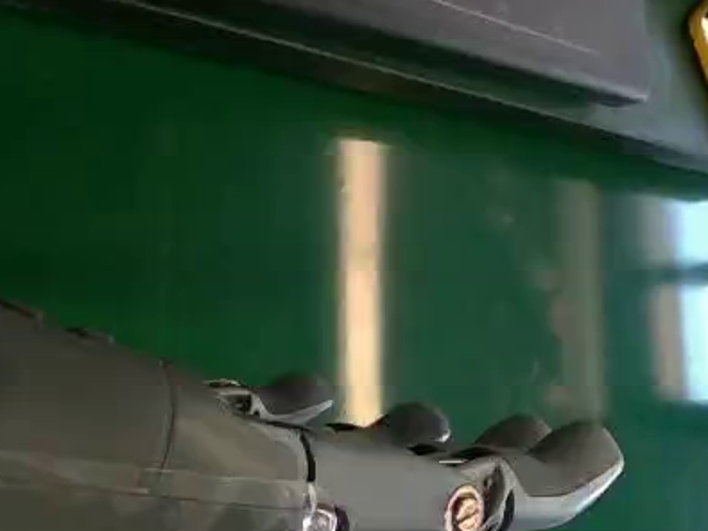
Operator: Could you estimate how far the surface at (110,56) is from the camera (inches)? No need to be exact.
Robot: 14 inches
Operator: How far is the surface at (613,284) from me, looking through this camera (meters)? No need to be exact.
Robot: 0.61 meters
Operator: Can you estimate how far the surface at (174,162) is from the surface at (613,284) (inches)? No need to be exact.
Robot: 15 inches
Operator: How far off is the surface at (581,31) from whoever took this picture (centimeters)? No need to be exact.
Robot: 46 centimeters
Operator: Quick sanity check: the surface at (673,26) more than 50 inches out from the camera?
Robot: No
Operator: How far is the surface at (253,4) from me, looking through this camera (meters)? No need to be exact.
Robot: 0.32 meters
